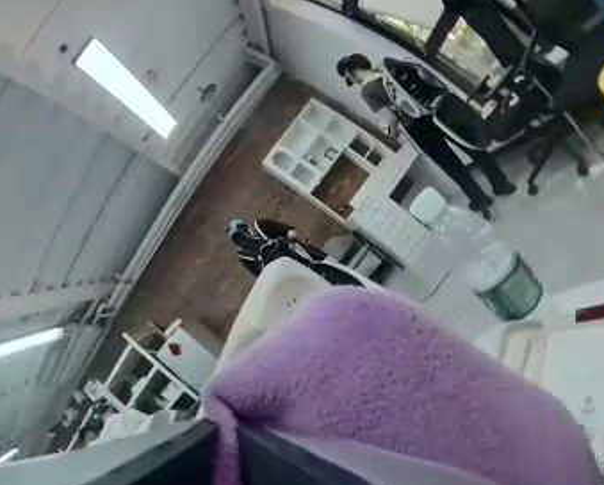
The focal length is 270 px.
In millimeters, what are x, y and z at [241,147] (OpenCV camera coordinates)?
(-766, -1302, 3549)

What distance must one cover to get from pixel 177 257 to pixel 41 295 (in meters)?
1.836

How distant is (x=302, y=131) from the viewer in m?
3.314

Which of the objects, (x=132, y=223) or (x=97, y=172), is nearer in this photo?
(x=97, y=172)

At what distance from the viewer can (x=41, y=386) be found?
8.156ft

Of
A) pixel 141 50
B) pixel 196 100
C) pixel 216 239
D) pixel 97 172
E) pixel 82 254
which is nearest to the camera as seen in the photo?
pixel 141 50

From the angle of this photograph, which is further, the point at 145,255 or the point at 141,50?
the point at 145,255

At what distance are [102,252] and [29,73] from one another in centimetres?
250.0

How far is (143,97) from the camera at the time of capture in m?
1.738

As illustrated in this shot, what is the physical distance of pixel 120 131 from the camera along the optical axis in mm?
1911

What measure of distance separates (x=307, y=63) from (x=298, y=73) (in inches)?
13.13

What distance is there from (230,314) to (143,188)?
203.7 centimetres

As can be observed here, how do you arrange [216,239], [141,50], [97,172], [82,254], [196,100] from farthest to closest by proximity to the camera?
1. [216,239]
2. [196,100]
3. [82,254]
4. [97,172]
5. [141,50]

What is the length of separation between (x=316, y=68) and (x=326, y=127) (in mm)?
747

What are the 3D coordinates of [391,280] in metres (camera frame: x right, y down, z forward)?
(0.982, 0.397, 2.991)

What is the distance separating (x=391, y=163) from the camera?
10.095ft

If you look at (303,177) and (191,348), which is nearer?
(191,348)

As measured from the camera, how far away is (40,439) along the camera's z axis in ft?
9.200

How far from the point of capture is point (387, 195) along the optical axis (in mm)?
2851

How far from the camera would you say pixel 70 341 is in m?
2.659

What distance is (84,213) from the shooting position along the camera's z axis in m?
2.230

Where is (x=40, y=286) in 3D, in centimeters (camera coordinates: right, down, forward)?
(-279.6, 37.2, 200.5)

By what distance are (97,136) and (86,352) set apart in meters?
3.492
